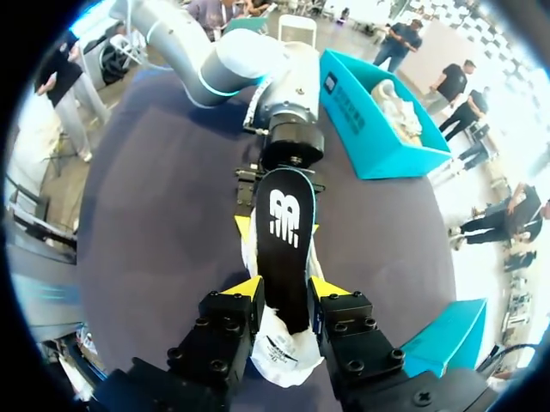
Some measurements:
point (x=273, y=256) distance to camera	187 mm
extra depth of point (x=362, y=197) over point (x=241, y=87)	107 mm
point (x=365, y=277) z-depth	300 mm
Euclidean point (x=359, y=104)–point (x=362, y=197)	201 mm
